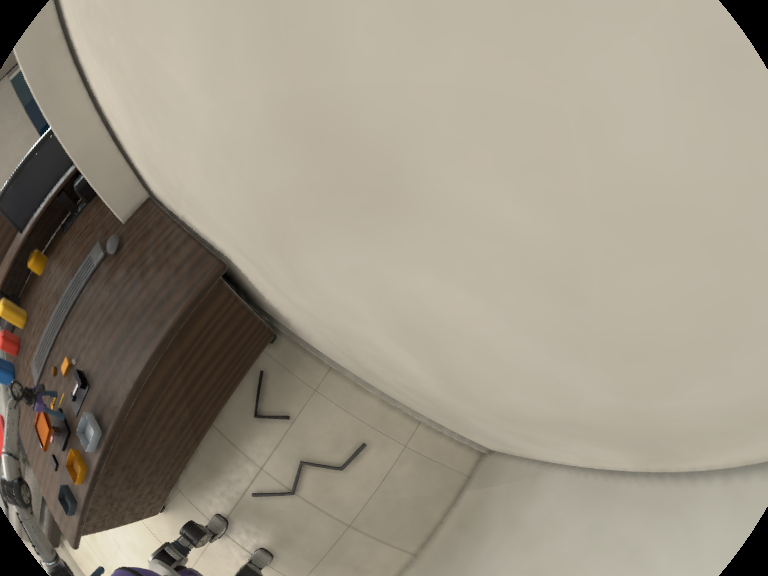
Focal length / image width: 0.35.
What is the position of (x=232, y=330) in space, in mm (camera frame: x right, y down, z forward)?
(-675, 189, 1045)

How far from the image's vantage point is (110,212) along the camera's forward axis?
86.4cm

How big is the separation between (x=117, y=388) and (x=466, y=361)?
42.15 inches

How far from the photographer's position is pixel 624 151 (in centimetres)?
6.9

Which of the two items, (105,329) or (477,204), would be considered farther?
(105,329)

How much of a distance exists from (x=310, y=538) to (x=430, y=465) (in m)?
0.844

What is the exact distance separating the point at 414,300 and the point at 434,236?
0.112 m

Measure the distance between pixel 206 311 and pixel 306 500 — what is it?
1.158 meters

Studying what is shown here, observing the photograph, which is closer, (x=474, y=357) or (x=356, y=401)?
(x=474, y=357)

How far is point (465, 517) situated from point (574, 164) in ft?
4.993

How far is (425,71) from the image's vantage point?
0.094 m

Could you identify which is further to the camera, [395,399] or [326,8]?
[395,399]

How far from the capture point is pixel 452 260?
0.199 m

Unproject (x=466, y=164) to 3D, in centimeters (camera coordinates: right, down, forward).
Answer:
(4.4, -6.6, 12.7)

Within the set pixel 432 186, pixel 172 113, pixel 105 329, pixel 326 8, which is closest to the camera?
pixel 326 8

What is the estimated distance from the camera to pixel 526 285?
0.172m

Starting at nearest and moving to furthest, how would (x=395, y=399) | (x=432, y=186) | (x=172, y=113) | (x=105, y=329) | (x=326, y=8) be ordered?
(x=326, y=8), (x=432, y=186), (x=172, y=113), (x=105, y=329), (x=395, y=399)

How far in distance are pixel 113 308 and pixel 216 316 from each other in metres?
0.470

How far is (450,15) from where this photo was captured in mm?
65

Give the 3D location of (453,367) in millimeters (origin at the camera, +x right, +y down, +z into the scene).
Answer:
(110, 126, 400)

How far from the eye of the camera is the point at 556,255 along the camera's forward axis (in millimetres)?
136

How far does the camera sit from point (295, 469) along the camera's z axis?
119.3 cm

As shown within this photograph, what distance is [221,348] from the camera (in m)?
1.019
